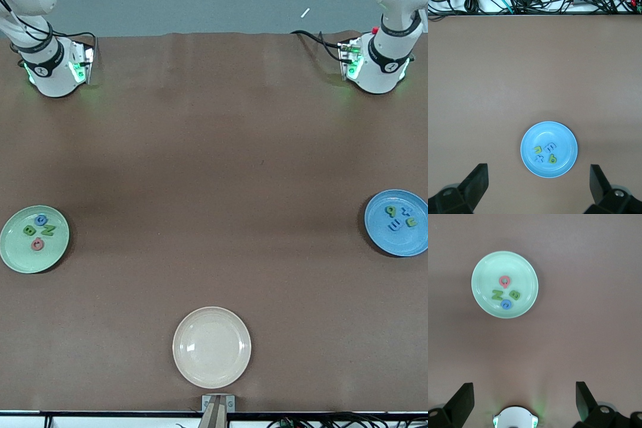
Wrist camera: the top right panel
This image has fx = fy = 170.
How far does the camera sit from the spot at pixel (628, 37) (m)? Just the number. 0.61
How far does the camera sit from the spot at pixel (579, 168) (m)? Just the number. 0.61
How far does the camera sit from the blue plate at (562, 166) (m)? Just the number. 0.61
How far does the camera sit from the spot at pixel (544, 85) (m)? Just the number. 0.63
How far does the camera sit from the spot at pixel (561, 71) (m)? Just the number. 0.63
